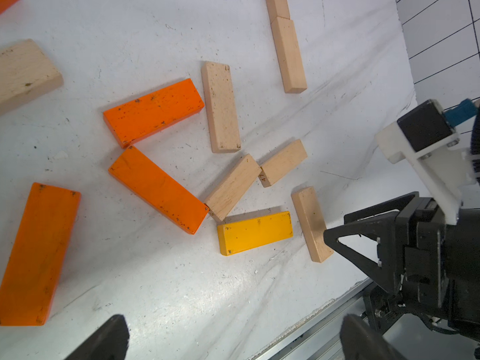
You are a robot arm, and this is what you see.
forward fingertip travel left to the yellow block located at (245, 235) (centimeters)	12.9
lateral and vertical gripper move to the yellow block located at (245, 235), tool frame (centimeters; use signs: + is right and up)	2.0, -5.0
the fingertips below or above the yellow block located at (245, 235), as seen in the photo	below
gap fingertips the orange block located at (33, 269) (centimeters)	14.4
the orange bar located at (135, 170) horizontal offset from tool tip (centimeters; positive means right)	-7.7
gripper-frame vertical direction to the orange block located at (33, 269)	down
